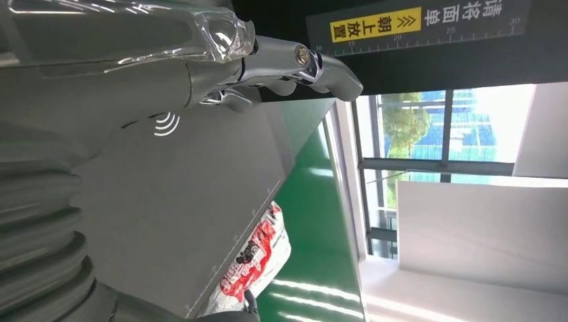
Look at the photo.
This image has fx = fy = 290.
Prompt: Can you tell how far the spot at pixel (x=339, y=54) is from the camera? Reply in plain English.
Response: The camera sees the spot at pixel (x=339, y=54) at a depth of 12.7 inches.

